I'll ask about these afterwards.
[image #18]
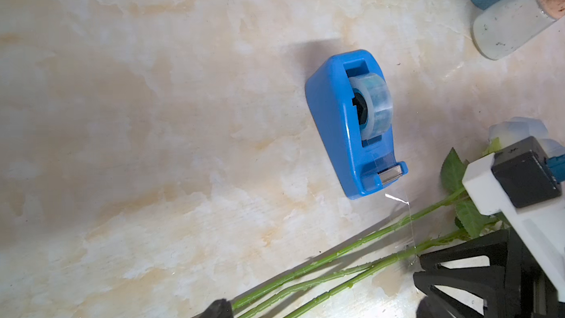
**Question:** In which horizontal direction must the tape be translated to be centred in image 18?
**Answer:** left

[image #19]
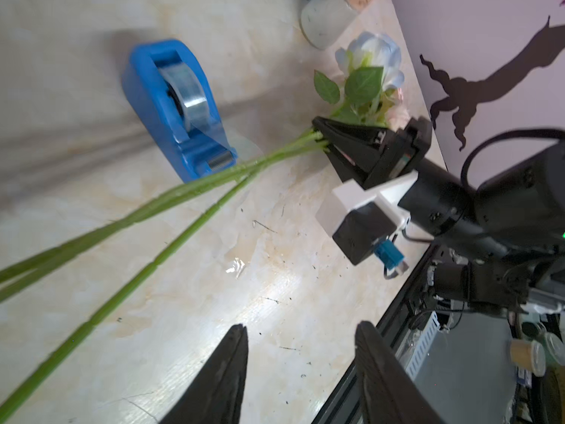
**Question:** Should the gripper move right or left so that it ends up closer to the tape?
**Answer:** left

